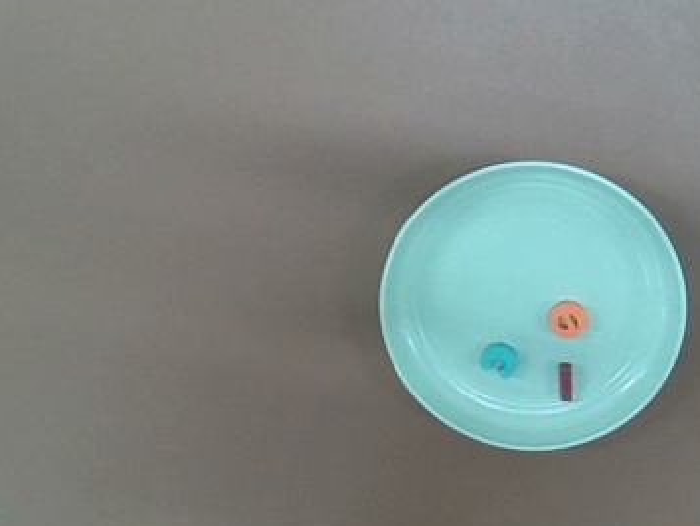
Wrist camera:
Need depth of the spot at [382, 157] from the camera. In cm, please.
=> That's 50.7 cm.
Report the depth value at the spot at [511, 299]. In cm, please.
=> Looks like 50.6 cm.
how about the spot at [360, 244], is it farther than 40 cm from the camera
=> yes
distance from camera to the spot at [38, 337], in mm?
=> Estimated at 604 mm.
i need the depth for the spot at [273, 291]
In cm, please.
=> Looks like 55.0 cm.
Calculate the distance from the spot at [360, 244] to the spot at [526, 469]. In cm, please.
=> Around 20.1 cm.
